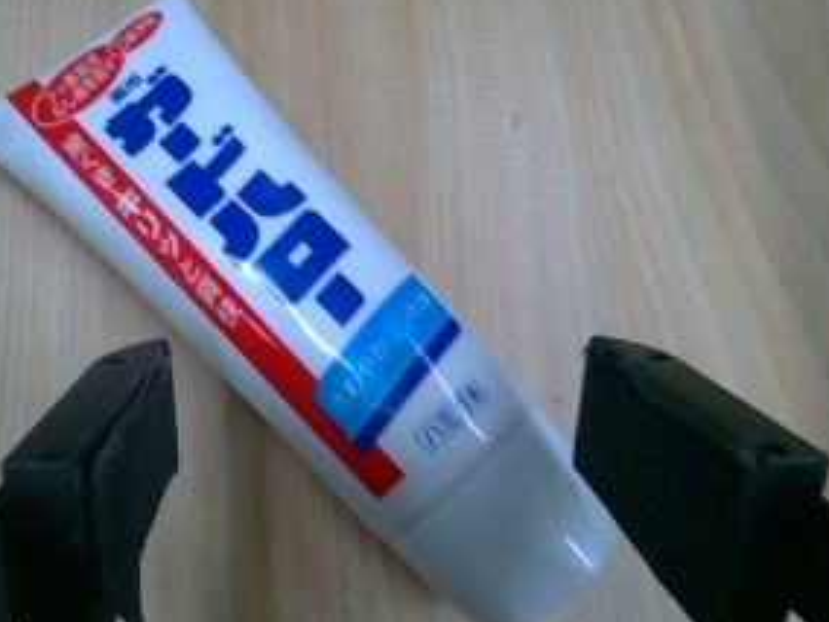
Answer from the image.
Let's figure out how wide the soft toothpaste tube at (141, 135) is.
0.039 m.
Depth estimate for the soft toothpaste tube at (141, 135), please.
0.126 m.
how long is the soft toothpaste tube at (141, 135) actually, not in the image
0.144 m.
